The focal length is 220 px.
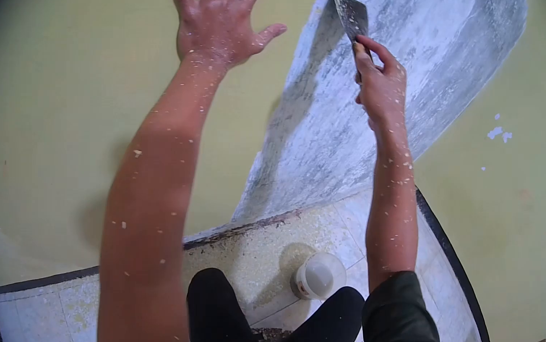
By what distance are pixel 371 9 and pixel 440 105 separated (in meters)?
0.81

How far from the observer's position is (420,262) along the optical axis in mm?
1182

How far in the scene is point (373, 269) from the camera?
0.31m

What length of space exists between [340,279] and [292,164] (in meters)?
0.59

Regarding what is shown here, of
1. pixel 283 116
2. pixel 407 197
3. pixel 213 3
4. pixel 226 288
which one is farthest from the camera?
pixel 226 288

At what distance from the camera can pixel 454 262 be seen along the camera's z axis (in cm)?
124.0

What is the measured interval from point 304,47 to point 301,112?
0.571 feet

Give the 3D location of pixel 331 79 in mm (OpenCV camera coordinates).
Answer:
(123, -195, 433)

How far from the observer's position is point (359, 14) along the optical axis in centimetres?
27.5

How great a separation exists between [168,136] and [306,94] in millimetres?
331

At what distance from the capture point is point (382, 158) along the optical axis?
26.8 centimetres

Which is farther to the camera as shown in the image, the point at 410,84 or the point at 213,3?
the point at 410,84

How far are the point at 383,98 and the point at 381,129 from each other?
3.9cm

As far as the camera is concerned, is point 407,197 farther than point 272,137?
No

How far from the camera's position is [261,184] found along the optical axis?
0.68 metres

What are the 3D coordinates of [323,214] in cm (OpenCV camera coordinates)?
(28.5, 24.1, 121.2)

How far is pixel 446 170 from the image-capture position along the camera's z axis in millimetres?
1324

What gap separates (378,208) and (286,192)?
0.56 metres

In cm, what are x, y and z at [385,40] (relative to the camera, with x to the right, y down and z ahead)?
(23.6, -28.8, 37.4)

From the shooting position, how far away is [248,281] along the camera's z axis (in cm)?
87.5

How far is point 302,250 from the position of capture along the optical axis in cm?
104.4

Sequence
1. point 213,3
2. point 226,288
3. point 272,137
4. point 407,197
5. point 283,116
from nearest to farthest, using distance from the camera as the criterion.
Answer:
point 213,3
point 407,197
point 283,116
point 272,137
point 226,288

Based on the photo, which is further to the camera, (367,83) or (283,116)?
(283,116)
